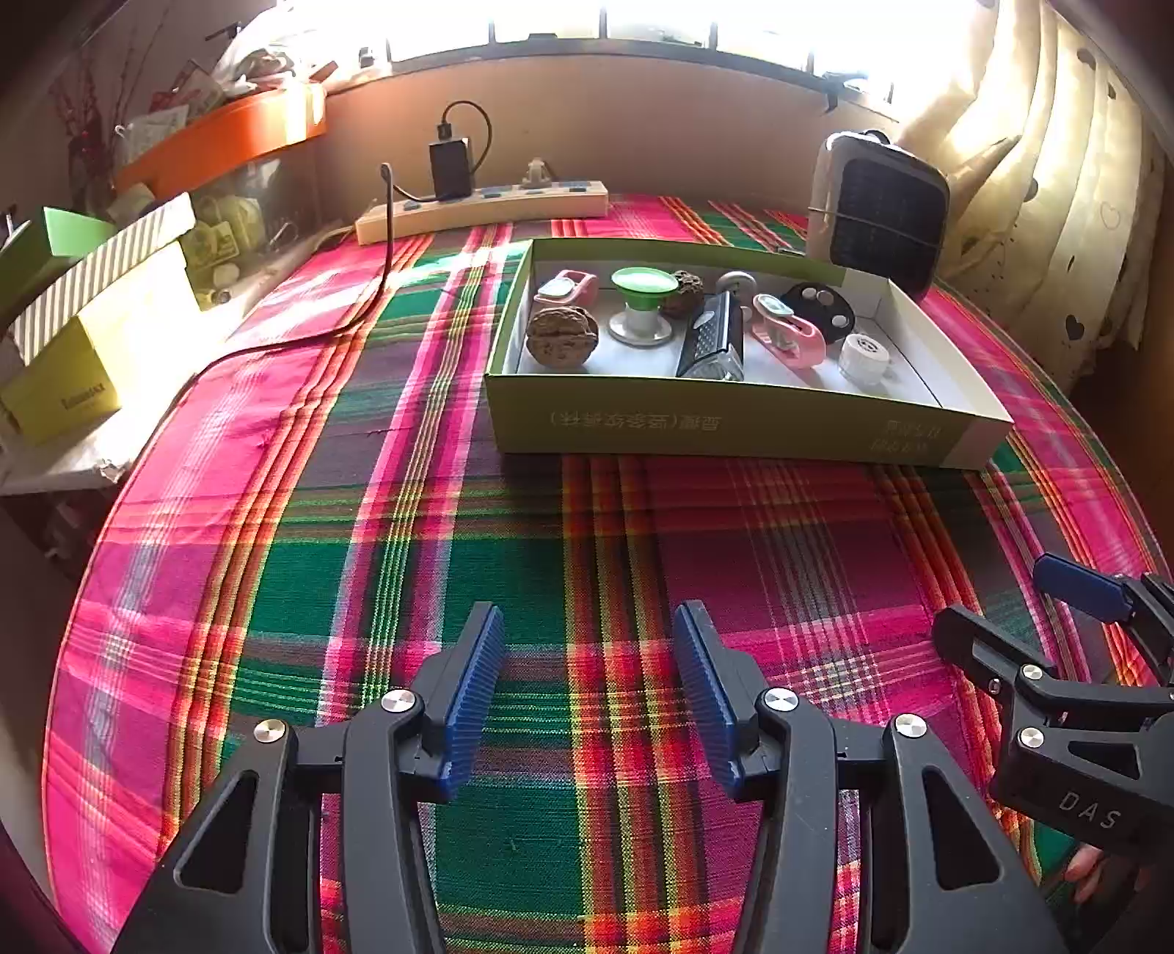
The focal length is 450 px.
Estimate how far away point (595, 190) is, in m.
0.37
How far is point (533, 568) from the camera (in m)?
0.14
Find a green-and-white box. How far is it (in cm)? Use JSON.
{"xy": [734, 430], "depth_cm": 15.6}
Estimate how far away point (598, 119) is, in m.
0.42
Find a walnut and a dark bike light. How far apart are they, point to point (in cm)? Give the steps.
Walnut: pixel (562, 336), depth ≈ 18.4 cm
Dark bike light: pixel (712, 340), depth ≈ 17.5 cm
Offset across the image ≈ 6.3 cm
Depth offset = 18.4 - 17.5 = 0.9 cm
Straight-line distance = √(offset across the image² + depth offset²) = √(6.3² + 0.9²) = 6.4 cm
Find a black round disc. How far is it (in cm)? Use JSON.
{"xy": [820, 307], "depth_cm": 22.2}
